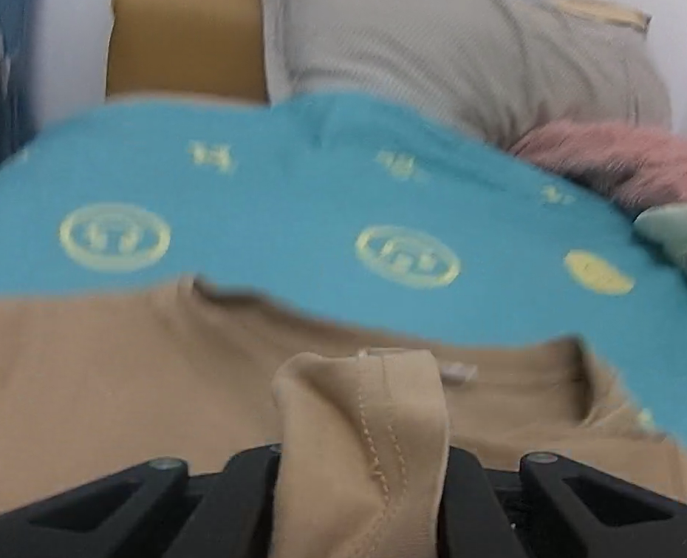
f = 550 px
what is distance between pixel (586, 104) and pixel (440, 304)
1. 24.8 cm
2. 52.7 cm
3. 36.2 cm
Answer:
2.
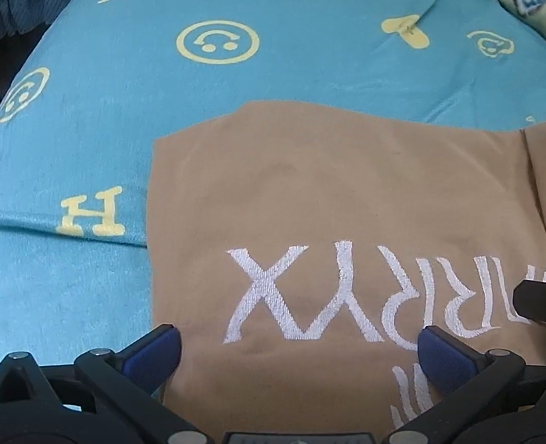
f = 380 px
what is distance between pixel (98, 339) and pixel (173, 91)
1. 19.4 cm
2. 9.9 cm
3. 37.8 cm
Answer:
1.
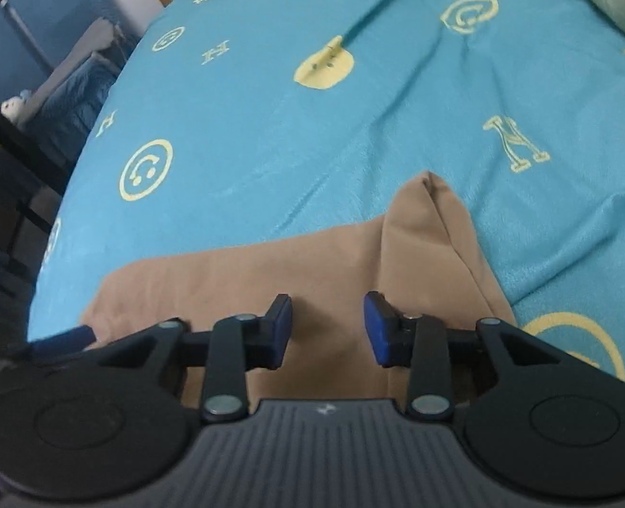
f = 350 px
what is distance between pixel (411, 65) and pixel (37, 209)
1. 155.0 cm
2. 656.0 cm
3. 318.9 cm
4. 1349.7 cm
Answer:
1.
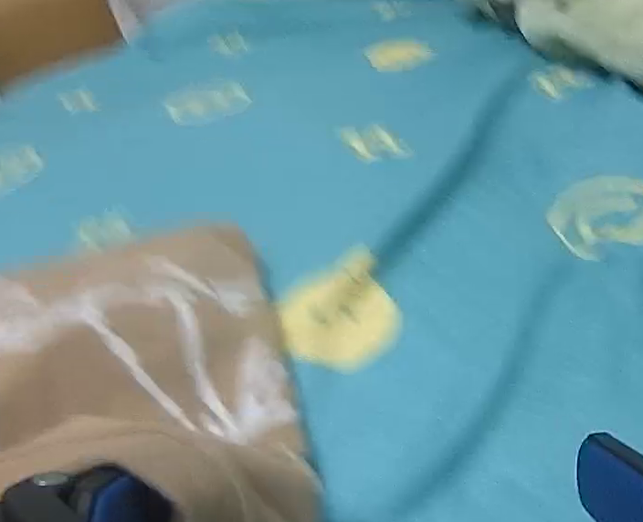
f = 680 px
what is distance between pixel (457, 98) and pixel (143, 20)
1. 15.8 cm
2. 97.1 cm
3. 53.1 cm
4. 29.0 cm
Answer:
3.
